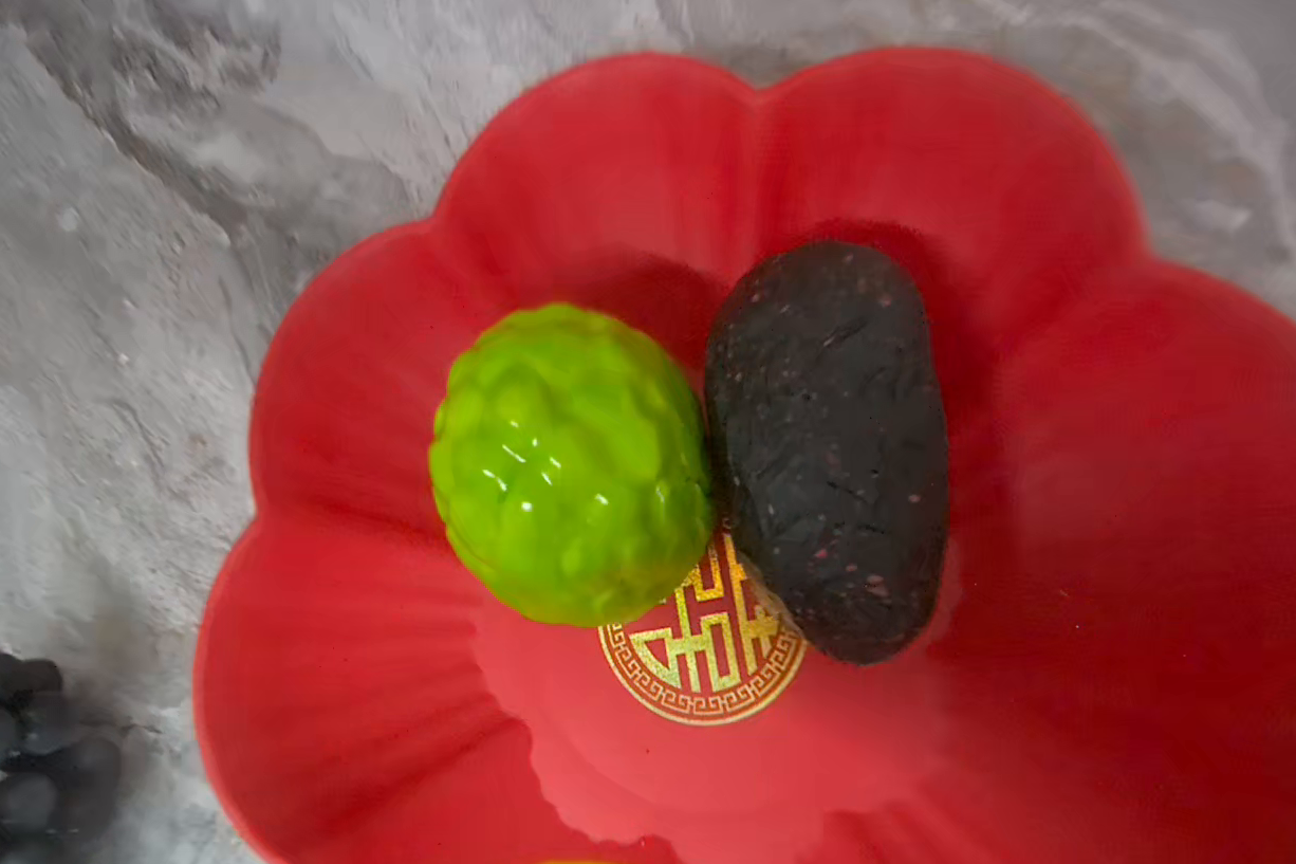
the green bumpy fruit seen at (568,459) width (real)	61 mm
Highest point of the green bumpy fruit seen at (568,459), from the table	75 mm
